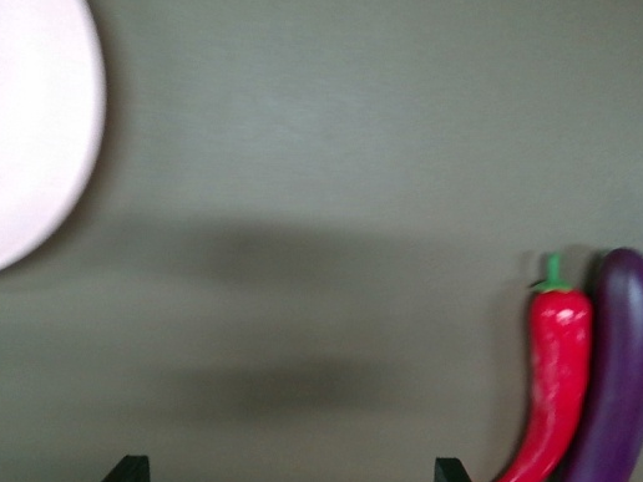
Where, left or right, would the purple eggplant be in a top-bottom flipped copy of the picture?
right

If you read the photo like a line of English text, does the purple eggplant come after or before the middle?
after

